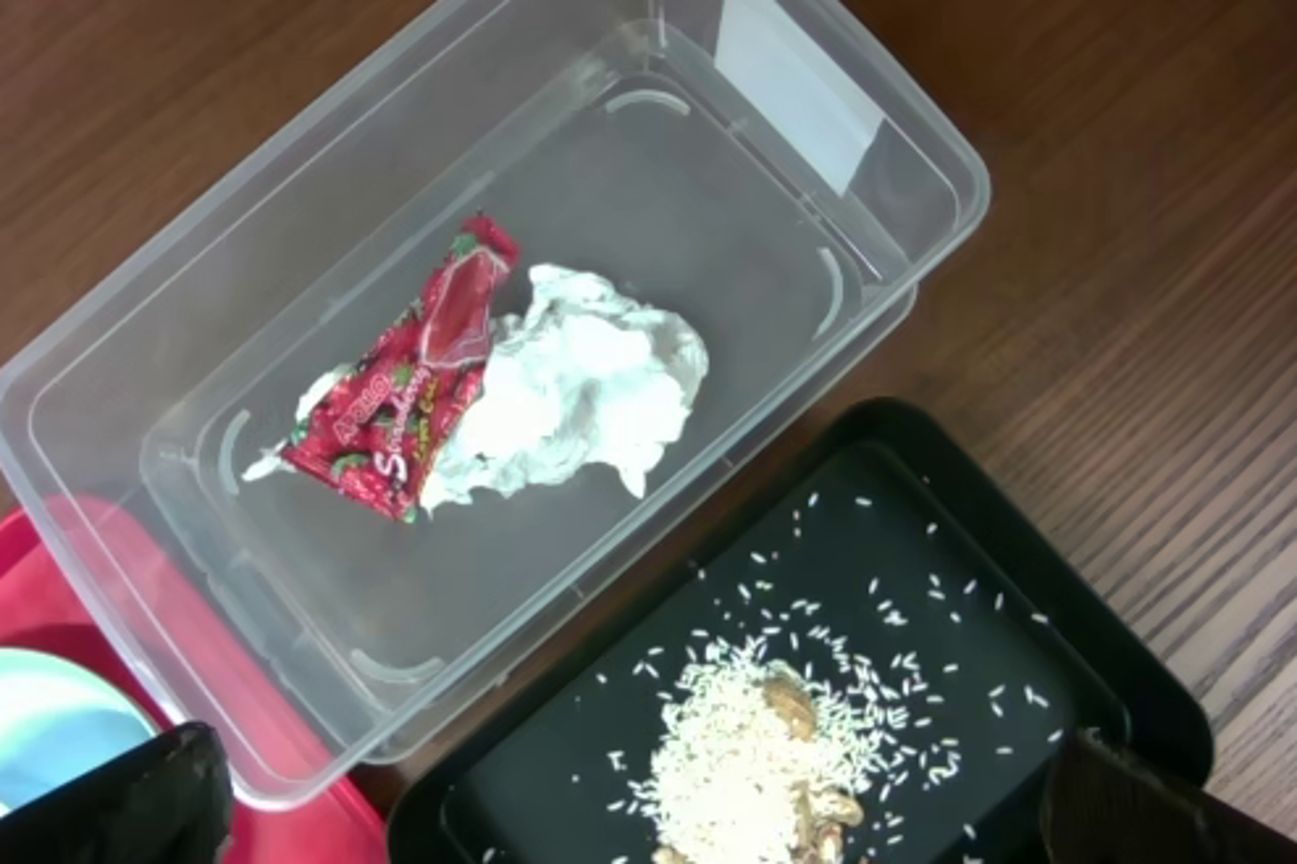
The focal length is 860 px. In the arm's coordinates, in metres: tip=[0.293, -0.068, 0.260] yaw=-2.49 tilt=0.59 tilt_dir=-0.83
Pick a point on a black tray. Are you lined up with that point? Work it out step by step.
Black tray: pixel (505, 833)
Going straight down, the gripper lands at: (673, 640)
Gap right in the image: about -0.069 m
Gap up in the image: about -0.079 m
Image right, in the arm's axes = (cos(yaw), sin(yaw)) = (cos(-2.49), sin(-2.49)) = (-0.795, -0.606)
Image up, in the arm's axes = (-sin(yaw), cos(yaw)) = (0.606, -0.795)
Move = gap right * image right + gap up * image up = -0.069 * (-0.795, -0.606) + (-0.079) * (0.606, -0.795) = (0.007, 0.105) m
Goal = tip + move = (0.293, -0.068) + (0.007, 0.105) = (0.300, 0.037) m
Distance to move = sqrt(0.007^2 + 0.105^2) = 0.105 m
Lined up (within 0.02 m)? 0.105 >= 0.02, so no
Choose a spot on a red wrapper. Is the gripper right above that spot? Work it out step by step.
Red wrapper: pixel (366, 442)
Going straight down, the gripper lands at: (673, 640)
Gap right in the image: about -0.119 m
Gap up in the image: about 0.077 m
Image right, in the arm's axes = (cos(yaw), sin(yaw)) = (cos(-2.49), sin(-2.49)) = (-0.795, -0.606)
Image up, in the arm's axes = (-sin(yaw), cos(yaw)) = (0.606, -0.795)
Move = gap right * image right + gap up * image up = -0.119 * (-0.795, -0.606) + 0.077 * (0.606, -0.795) = (0.141, 0.011) m
Goal = tip + move = (0.293, -0.068) + (0.141, 0.011) = (0.434, -0.057) m
Distance to move = sqrt(0.141^2 + 0.011^2) = 0.141 m
Lined up (within 0.02 m)? 0.141 >= 0.02, so no
